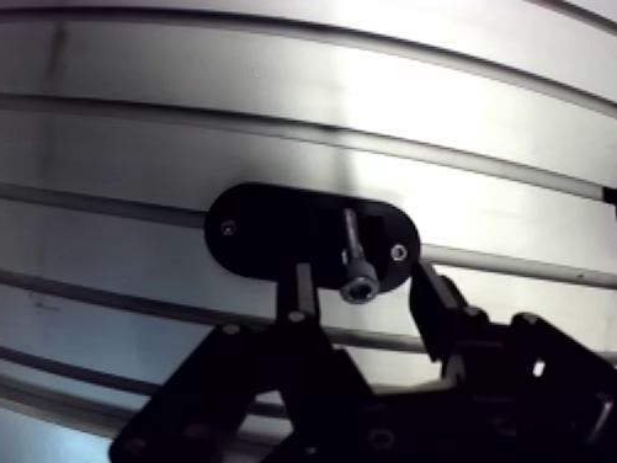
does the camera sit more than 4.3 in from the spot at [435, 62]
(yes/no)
yes

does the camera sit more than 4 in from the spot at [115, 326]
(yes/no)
yes

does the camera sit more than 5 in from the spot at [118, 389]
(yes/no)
yes

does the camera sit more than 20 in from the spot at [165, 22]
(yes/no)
no

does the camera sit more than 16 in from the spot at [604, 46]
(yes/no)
no

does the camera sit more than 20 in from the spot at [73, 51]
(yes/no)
no

